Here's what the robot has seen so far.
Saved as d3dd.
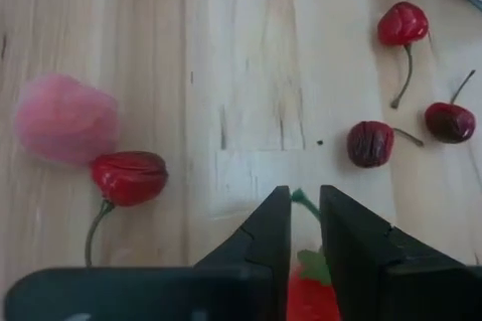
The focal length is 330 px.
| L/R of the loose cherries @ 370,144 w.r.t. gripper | right |
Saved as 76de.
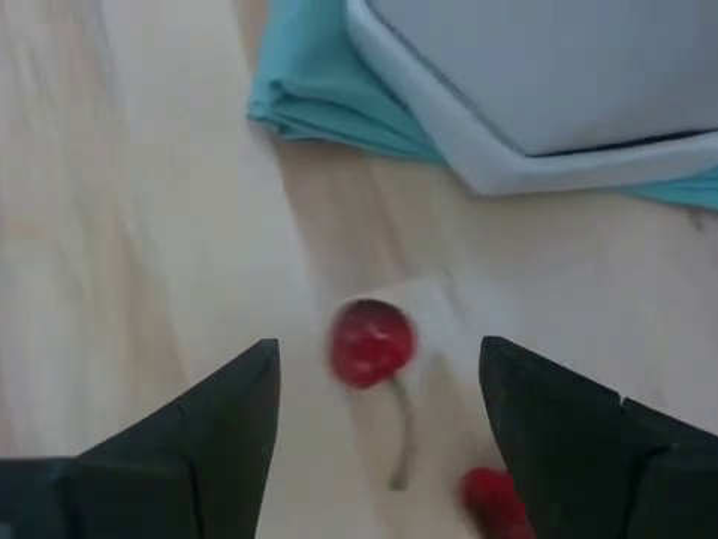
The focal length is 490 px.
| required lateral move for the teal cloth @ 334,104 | left |
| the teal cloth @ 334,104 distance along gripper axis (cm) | 6 |
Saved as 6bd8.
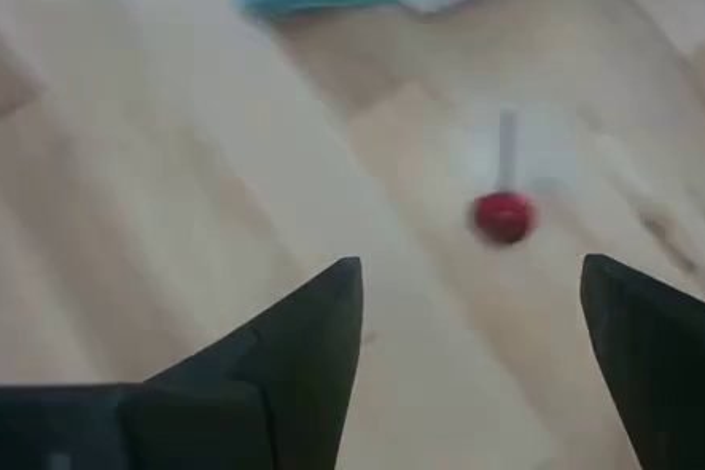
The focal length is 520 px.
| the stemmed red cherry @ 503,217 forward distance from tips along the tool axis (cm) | 7 |
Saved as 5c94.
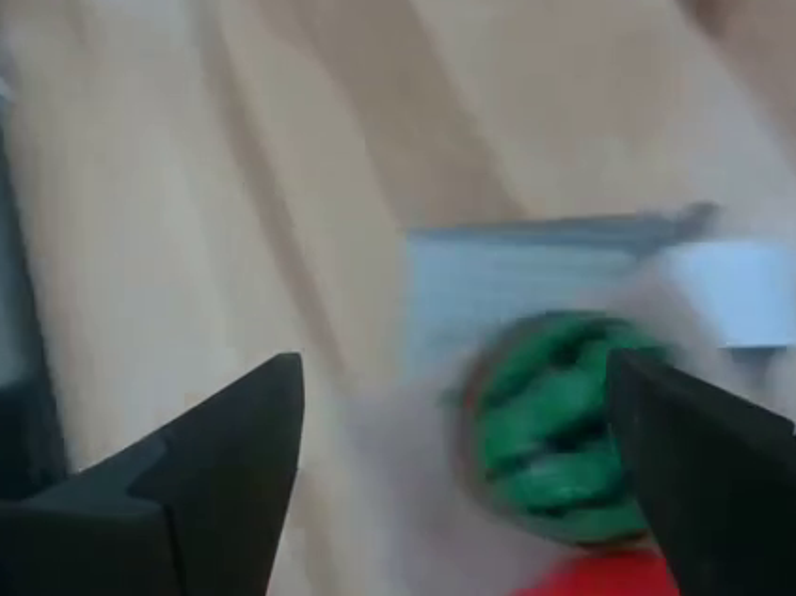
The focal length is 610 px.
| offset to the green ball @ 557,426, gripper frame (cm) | right by 3, then down by 3, then forward by 2 |
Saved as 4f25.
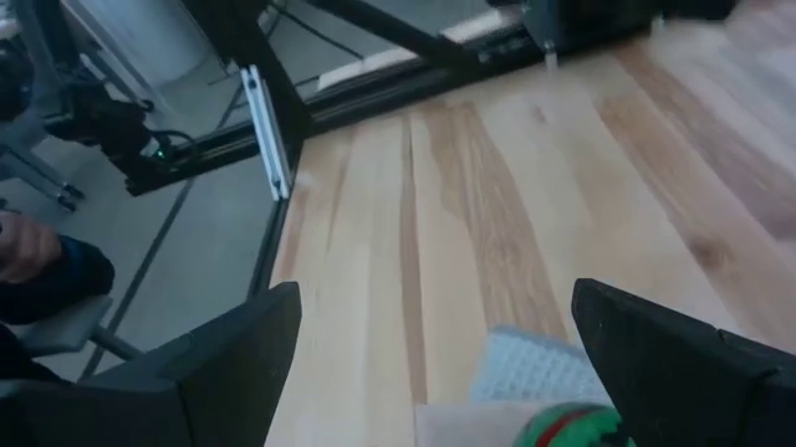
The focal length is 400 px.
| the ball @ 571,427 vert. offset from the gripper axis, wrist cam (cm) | down by 6 |
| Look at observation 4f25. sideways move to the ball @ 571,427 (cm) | right by 5 |
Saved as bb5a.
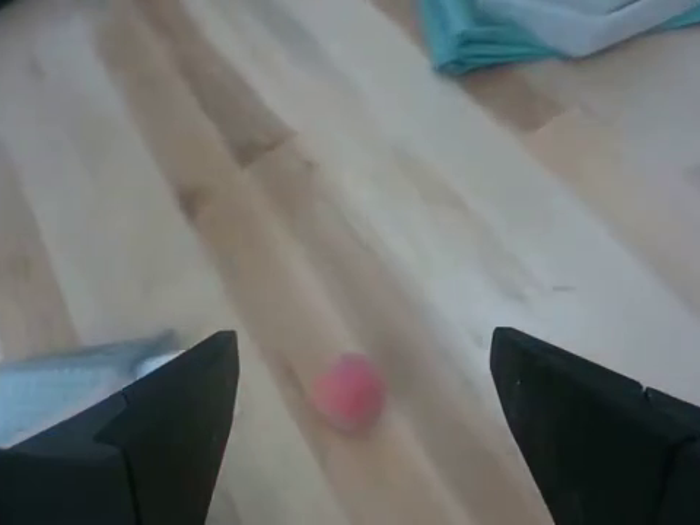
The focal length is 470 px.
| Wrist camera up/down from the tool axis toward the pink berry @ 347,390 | down |
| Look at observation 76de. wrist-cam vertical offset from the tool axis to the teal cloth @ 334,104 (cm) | up by 5 |
